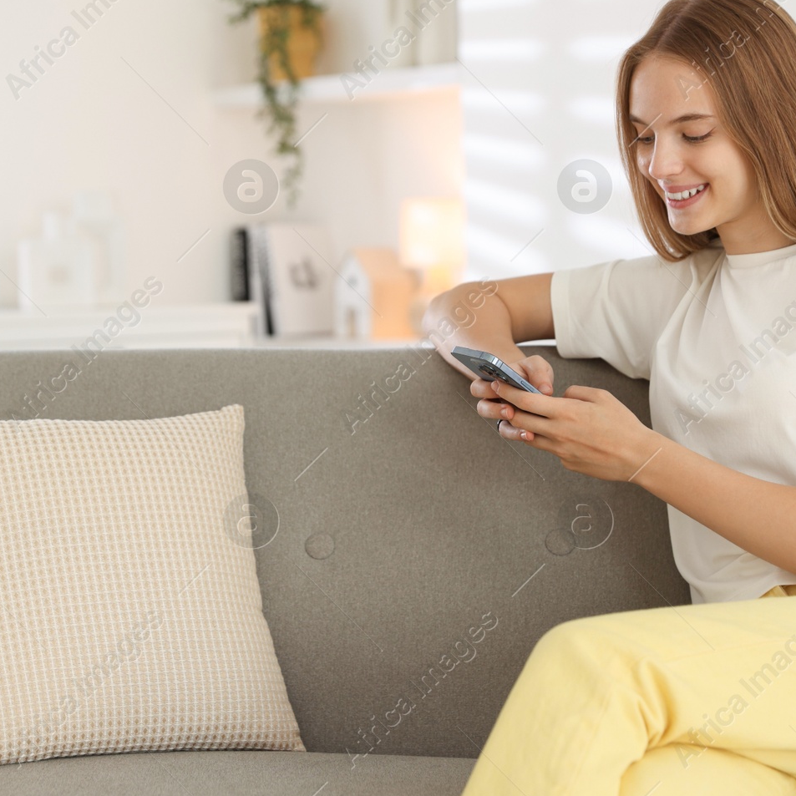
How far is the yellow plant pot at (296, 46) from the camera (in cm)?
397.3
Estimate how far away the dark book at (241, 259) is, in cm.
409.4
